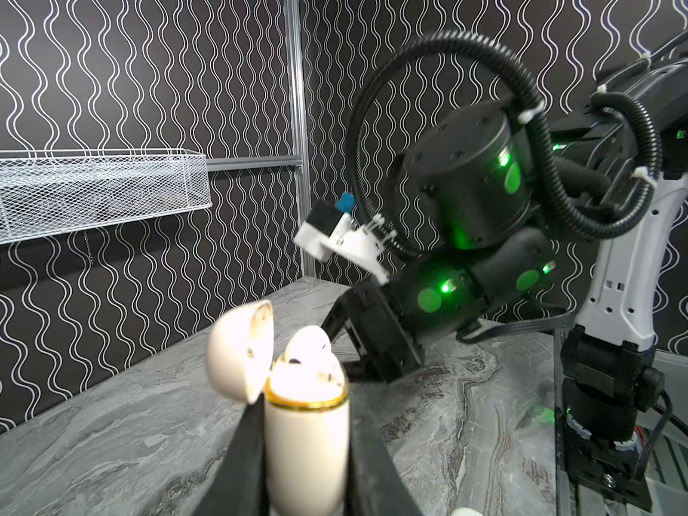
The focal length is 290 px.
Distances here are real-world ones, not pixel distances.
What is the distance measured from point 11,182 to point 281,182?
676mm

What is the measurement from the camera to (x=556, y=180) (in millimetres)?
189

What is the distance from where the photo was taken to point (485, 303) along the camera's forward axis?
0.212 m

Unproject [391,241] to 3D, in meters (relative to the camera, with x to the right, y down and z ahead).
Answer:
(0.039, -0.015, 0.250)

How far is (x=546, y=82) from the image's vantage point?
612mm

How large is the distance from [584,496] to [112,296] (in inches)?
32.43

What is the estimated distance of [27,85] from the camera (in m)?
0.422

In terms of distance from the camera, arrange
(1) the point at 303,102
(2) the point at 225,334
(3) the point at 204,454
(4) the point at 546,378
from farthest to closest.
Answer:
(1) the point at 303,102, (4) the point at 546,378, (3) the point at 204,454, (2) the point at 225,334

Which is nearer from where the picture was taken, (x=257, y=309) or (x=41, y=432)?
(x=257, y=309)

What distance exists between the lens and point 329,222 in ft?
0.804

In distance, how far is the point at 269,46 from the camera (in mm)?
840

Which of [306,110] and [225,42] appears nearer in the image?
[225,42]

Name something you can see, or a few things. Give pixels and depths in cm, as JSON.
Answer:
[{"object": "cream charging case", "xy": [307, 446], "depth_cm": 6.7}]

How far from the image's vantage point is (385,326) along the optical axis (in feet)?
0.666

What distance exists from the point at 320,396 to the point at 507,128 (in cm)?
16.3

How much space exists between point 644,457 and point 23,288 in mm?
964

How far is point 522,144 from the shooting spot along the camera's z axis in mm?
181

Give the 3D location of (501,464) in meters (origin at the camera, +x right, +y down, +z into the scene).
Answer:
(0.204, 0.253, 0.426)
